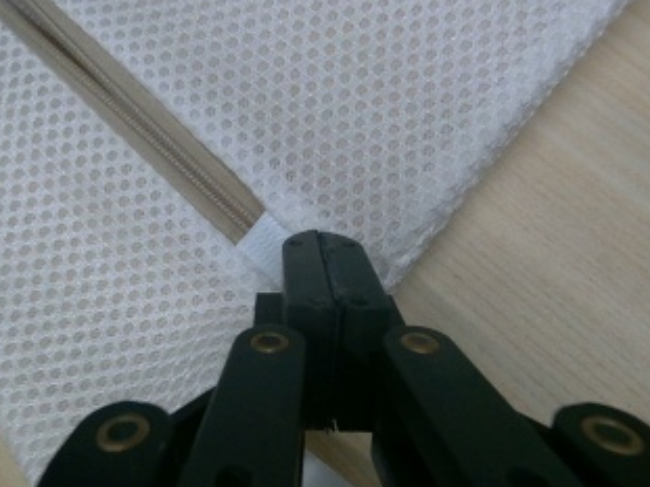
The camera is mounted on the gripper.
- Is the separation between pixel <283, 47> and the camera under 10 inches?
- Yes.
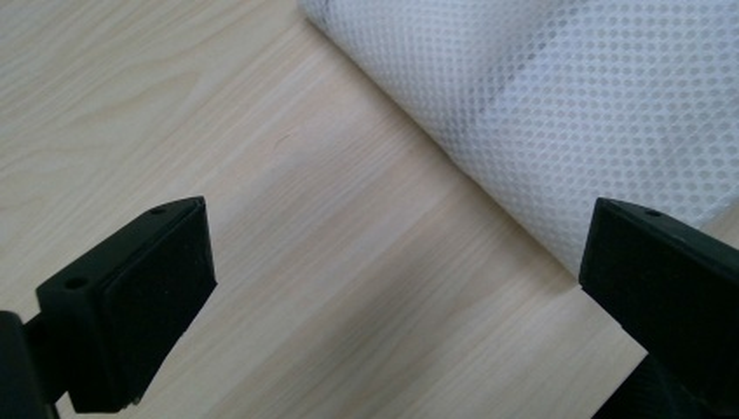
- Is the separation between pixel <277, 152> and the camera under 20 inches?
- Yes.
